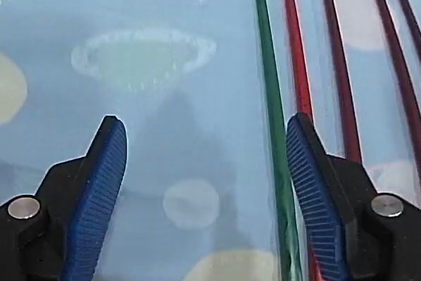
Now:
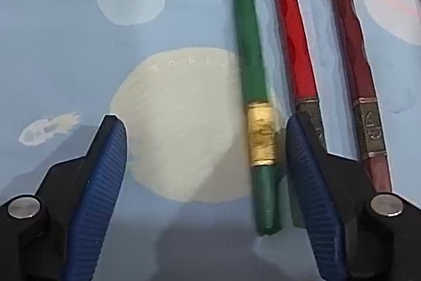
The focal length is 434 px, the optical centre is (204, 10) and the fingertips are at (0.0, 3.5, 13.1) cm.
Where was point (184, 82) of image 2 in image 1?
[235, 276]
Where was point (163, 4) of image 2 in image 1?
[218, 211]
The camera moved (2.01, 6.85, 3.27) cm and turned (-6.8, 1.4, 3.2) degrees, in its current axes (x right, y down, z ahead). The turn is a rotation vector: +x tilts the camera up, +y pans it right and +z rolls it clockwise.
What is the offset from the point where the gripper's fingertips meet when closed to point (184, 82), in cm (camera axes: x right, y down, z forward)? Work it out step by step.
Same point in image 1: (235, 276)
Lens distortion: too large to triangulate
Estimated depth ≈ 13.6 cm
Right of the camera = (x − centre x) × depth / focal length = (184 − 204) × 13.6 / 434 = -0.6 cm
Down from the camera = (y − centre y) × depth / focal length = (82 − 10) × 13.6 / 434 = 2.3 cm
From the fingertips = (right, down, depth) − fingertips = (-0.6, 2.3, 13.6) − (0.0, 3.5, 13.1) = (-0.6, -1.2, 0.5) cm
Between the fingers? maybe
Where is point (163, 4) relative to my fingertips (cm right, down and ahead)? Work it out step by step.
Same point in image 1: (218, 211)
Lens distortion: too large to triangulate
Estimated depth ≈ 15.2 cm
Right of the camera = (x − centre x) × depth / focal length = (163 − 204) × 15.2 / 434 = -1.4 cm
Down from the camera = (y − centre y) × depth / focal length = (4 − 10) × 15.2 / 434 = -0.2 cm
From the fingertips = (right, down, depth) − fingertips = (-1.4, -0.2, 15.2) − (0.0, 3.5, 13.1) = (-1.4, -3.7, 2.1) cm
Between the fingers? no
